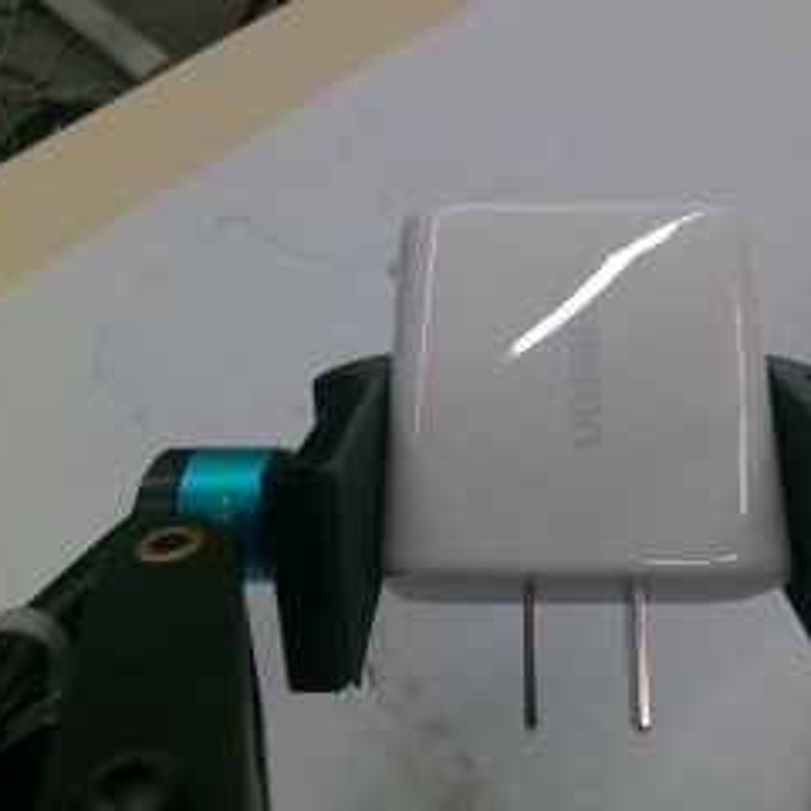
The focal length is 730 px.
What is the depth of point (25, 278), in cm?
26.8
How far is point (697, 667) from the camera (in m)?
0.183
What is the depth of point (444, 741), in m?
0.176
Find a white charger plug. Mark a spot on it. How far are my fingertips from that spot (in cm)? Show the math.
Where the fingertips would meet: at (573, 447), depth ≈ 11.2 cm
White charger plug: at (582, 478), depth ≈ 9.5 cm
Ahead = object depth - fingertip depth = 9.5 - 11.2 = -1.7 cm
Right of the fingertips ≈ 0.0 cm
Down from the fingertips ≈ 0.3 cm
Total distance = sqrt(ahead^2 + right^2 + down^2) = sqrt((-1.7)^2 + 0.0^2 + 0.3^2) = 1.7 cm
